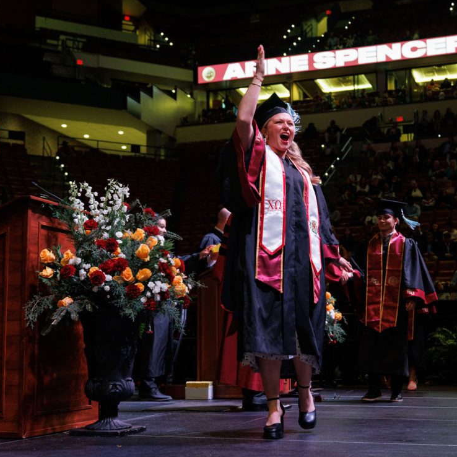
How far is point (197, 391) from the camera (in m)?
6.500
